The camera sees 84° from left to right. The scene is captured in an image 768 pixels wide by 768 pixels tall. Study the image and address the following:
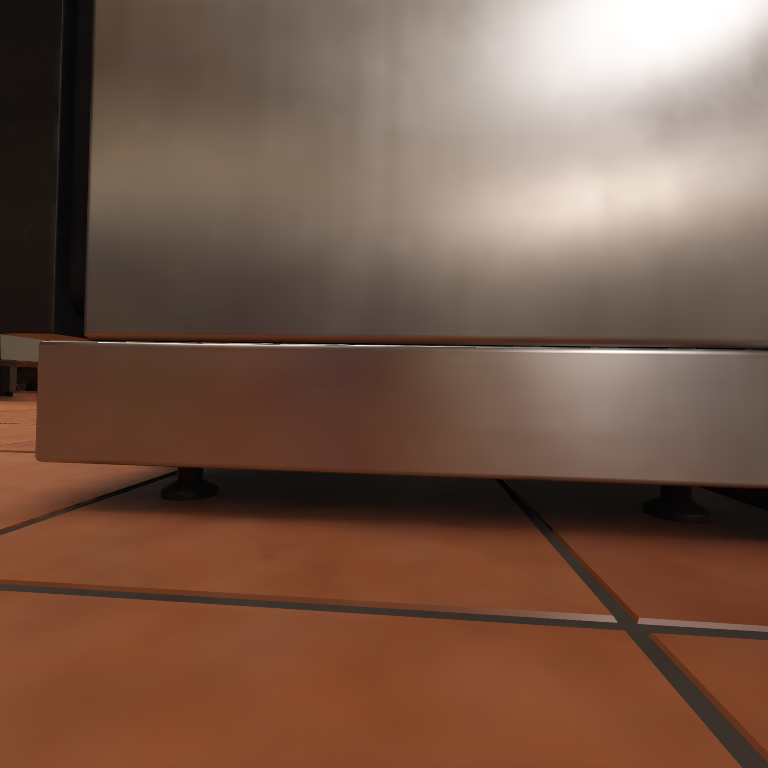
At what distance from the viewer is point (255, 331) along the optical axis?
10.50 inches

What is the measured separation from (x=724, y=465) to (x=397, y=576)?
0.200m

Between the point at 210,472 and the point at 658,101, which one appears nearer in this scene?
the point at 658,101

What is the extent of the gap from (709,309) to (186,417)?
318 millimetres

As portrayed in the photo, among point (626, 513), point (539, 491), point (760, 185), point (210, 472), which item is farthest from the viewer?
point (210, 472)

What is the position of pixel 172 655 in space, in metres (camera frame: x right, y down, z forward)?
(-0.063, 0.081, 0.128)

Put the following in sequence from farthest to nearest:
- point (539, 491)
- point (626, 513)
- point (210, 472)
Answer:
point (210, 472), point (539, 491), point (626, 513)

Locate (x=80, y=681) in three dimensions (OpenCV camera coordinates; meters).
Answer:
(-0.083, 0.081, 0.116)

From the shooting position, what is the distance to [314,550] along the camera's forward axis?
0.700 feet

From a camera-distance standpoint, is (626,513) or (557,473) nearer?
(557,473)

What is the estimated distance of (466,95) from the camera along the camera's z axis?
0.258 metres

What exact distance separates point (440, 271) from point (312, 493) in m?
0.190

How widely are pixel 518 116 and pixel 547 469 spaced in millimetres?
211

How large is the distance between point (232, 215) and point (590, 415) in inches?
9.83

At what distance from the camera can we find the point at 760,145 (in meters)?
0.244

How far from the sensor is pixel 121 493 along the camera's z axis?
32.2 cm

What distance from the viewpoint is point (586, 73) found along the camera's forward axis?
25.3 cm

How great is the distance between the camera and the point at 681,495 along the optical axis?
0.284 meters

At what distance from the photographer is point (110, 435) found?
0.897 feet

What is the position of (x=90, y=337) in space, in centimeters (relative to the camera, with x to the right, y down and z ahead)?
(-19.0, -3.0, 27.7)

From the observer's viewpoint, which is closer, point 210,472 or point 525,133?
point 525,133

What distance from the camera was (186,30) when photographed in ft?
0.896
